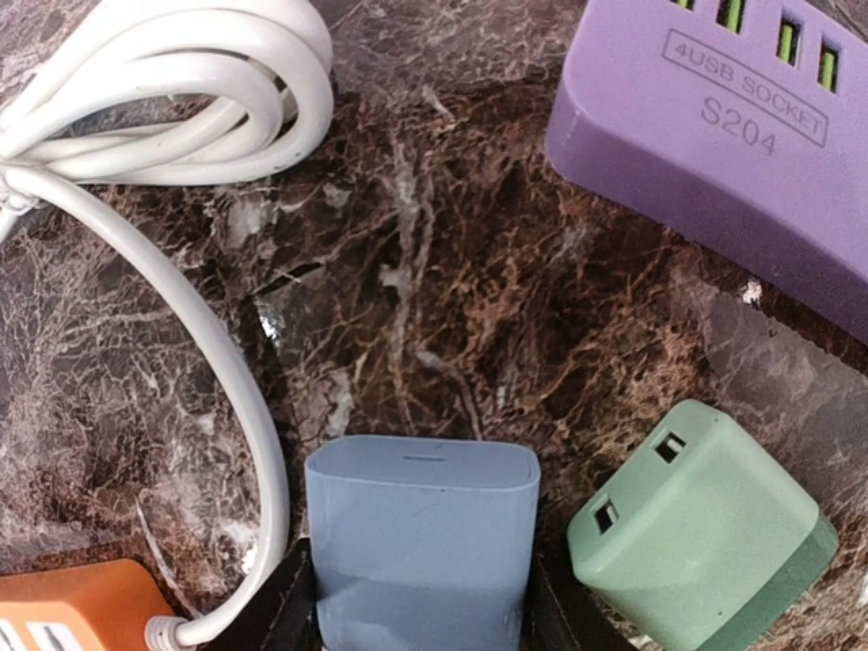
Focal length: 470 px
If a detector's box slid from the orange plastic power strip @ (95, 606) onto the green plug by mistake, did it slide right or left?
right

Relative to the orange plastic power strip @ (95, 606), does the gripper go away from or toward it when sliding slightly right in the camera's view?
away from

If a grasp were aimed at the exact centre of this view, on which side of the gripper would the green plug be, left or right?
right

In a nearest-first ordering of the orange plastic power strip @ (95, 606) and the purple power strip @ (685, 121) by distance from the camera, would placing the purple power strip @ (685, 121) first be correct or wrong?
correct

Should the camera pan right to bring the purple power strip @ (685, 121) to the centre of the shot?
yes

Which border of the image, left or right, is nearer to the purple power strip @ (685, 121)?
right

